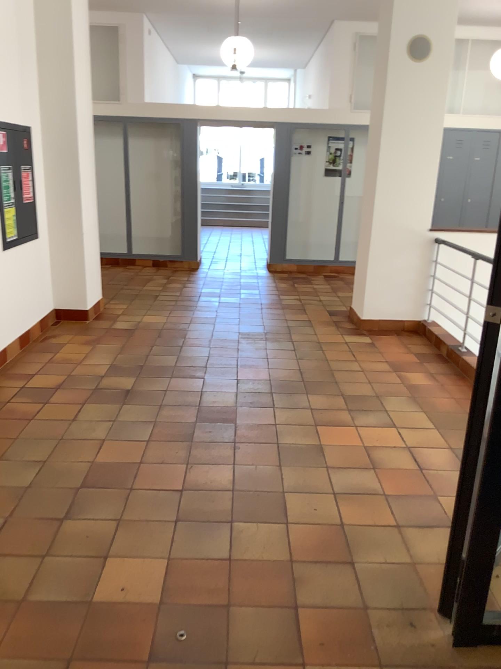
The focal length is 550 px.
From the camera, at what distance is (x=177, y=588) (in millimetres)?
2127

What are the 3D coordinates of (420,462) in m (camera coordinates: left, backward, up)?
(-0.95, -3.09, -0.76)

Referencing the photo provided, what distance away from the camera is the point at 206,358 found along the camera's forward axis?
466 centimetres

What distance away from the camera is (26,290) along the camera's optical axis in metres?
4.77

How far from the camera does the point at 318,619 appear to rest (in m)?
2.00

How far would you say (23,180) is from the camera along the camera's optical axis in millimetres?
4566

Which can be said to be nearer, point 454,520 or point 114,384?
point 454,520

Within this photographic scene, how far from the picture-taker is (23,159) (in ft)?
15.0

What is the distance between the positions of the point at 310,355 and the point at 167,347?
4.14 ft

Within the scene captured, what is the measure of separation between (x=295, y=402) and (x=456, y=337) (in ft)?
5.91

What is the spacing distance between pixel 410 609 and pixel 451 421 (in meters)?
1.80

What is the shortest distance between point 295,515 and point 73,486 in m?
1.12

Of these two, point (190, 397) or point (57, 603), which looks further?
point (190, 397)

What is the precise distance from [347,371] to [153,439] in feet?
5.96

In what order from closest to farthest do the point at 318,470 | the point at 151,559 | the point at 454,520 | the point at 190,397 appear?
the point at 454,520 → the point at 151,559 → the point at 318,470 → the point at 190,397

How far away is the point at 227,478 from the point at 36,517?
93 cm

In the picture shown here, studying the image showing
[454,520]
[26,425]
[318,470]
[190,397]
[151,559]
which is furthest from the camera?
[190,397]

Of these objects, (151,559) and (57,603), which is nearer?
(57,603)

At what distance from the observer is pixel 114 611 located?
200 centimetres

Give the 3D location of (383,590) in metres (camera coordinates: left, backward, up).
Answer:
(-0.52, -2.14, -1.02)

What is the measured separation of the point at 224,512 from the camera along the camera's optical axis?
103 inches

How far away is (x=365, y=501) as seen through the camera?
272cm

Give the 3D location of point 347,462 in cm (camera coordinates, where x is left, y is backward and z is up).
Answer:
(-54, -308, -75)
